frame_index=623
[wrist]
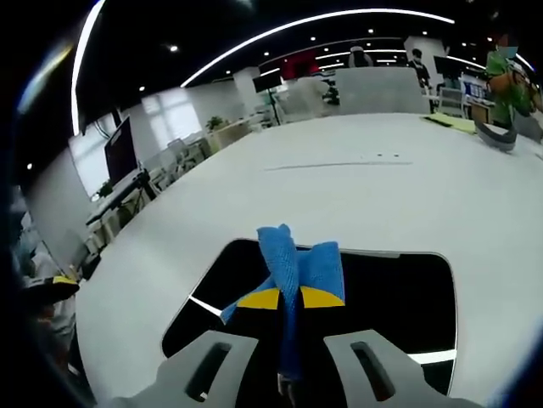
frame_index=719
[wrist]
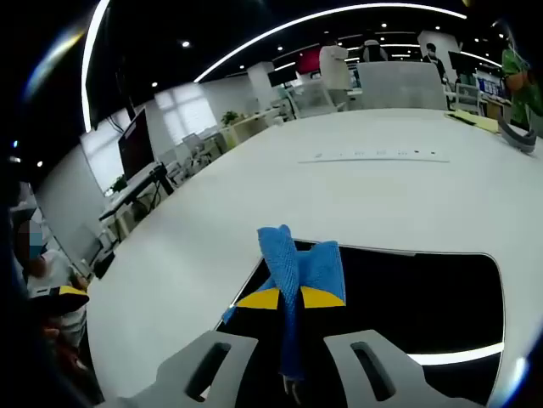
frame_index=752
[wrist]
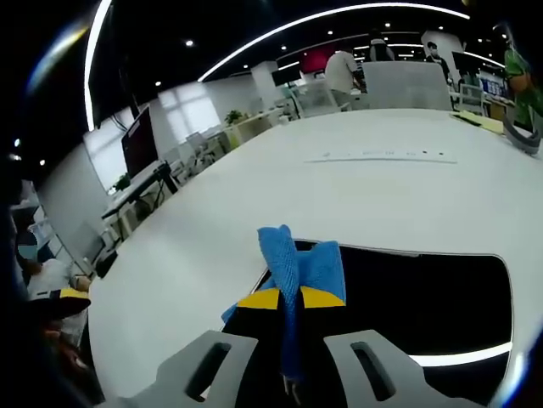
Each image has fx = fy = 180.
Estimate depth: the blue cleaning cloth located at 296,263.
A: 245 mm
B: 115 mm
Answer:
B: 115 mm
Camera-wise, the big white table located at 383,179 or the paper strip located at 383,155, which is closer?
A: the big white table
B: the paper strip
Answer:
A: the big white table
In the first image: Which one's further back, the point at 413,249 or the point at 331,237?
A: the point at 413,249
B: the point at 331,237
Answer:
B: the point at 331,237
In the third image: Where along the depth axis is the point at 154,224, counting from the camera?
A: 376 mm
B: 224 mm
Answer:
A: 376 mm
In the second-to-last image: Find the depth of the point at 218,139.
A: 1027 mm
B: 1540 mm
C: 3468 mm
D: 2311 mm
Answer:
C: 3468 mm
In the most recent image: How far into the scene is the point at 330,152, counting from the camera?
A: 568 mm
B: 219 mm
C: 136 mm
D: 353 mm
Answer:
D: 353 mm
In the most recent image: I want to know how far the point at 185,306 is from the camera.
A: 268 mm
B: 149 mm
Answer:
B: 149 mm
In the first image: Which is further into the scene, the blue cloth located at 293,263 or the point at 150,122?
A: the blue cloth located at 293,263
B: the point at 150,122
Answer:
B: the point at 150,122
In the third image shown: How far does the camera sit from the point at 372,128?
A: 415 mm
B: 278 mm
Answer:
A: 415 mm
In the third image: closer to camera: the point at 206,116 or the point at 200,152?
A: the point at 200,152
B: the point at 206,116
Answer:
A: the point at 200,152
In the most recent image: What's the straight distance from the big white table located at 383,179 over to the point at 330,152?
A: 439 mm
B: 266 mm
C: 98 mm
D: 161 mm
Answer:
D: 161 mm
